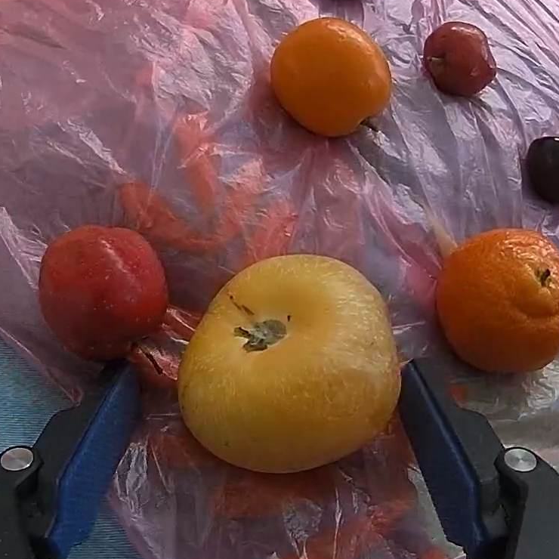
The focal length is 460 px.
If this shot were displayed mirrored, like a selfie preview, is the small red fruit near <105, 300> on the left or right of the yellow fruit near <290, 378>?
Options: right | left
right
Panning which way, right or left, would carry the small red fruit near <105, 300> out of view before it ever reaches the centre?
Options: left | right
right
